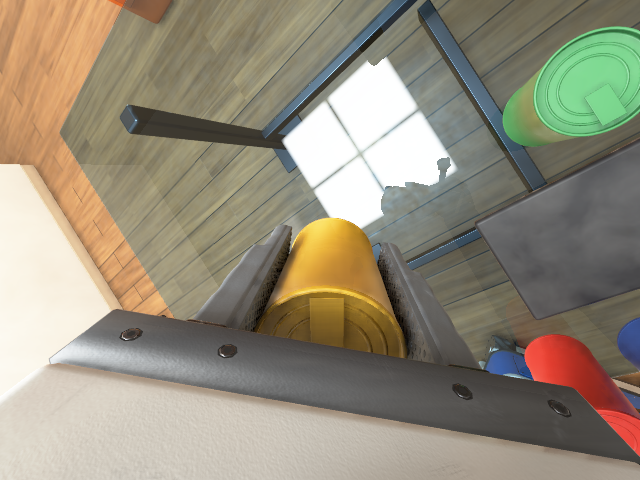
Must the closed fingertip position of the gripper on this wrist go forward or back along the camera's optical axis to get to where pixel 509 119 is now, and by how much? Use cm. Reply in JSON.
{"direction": "forward", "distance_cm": 7.7}

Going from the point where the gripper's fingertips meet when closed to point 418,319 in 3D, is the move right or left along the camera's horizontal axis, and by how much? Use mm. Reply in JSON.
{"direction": "right", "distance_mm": 30}

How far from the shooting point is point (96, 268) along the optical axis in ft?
6.54

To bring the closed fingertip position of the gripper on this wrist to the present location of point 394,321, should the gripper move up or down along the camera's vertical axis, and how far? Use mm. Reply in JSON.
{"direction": "down", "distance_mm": 26}

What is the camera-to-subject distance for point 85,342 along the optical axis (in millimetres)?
65

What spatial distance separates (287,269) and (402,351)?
0.227ft

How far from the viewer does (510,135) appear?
0.31 metres

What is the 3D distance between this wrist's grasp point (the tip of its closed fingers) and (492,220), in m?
0.23

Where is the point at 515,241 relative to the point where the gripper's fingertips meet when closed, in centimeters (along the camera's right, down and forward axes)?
(21.4, -0.5, 11.4)

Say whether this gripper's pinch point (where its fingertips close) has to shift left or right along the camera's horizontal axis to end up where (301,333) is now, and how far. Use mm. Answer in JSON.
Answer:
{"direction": "left", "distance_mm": 19}

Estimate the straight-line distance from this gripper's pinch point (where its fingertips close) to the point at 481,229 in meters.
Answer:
0.22

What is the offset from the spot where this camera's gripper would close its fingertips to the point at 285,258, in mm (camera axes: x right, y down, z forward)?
(-34, 6, -18)

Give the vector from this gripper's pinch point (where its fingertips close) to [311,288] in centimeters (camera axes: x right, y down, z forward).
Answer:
(-1.4, 1.2, -9.7)

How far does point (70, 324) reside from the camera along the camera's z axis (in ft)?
5.69

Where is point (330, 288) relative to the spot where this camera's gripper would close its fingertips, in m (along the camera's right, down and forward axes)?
(-0.007, 0.012, -0.098)

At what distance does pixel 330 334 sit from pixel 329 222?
0.352 feet

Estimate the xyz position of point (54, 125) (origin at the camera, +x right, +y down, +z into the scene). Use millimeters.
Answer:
(-1721, -742, 1818)

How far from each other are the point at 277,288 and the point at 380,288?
0.162 feet

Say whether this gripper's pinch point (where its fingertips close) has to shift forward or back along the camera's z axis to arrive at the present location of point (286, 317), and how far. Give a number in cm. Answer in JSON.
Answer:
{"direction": "back", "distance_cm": 9.0}

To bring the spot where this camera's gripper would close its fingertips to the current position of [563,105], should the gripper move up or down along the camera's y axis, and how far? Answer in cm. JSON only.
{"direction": "up", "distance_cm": 10.4}
